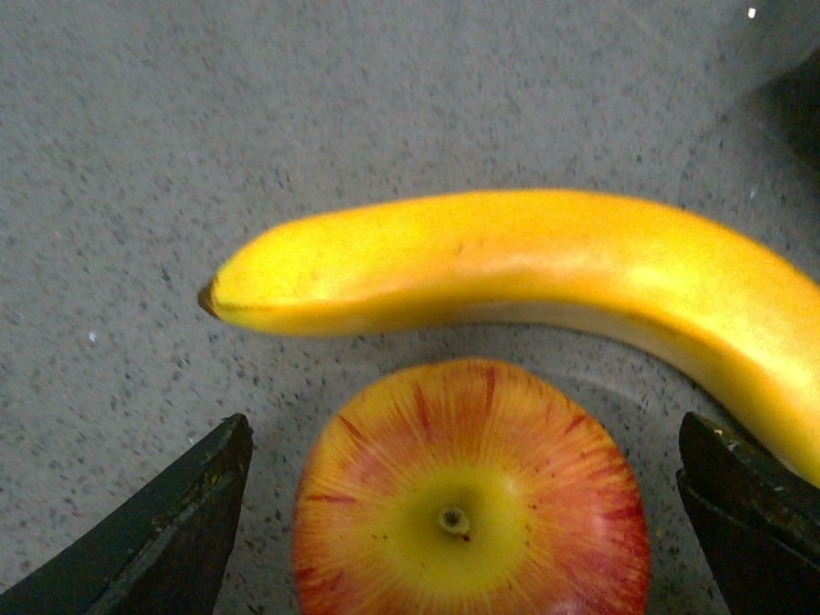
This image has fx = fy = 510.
How far am I from the lone apple at (468,506), measured at the fingertips?
A. 2 cm B. 22 cm C. 10 cm D. 5 cm
Answer: A.
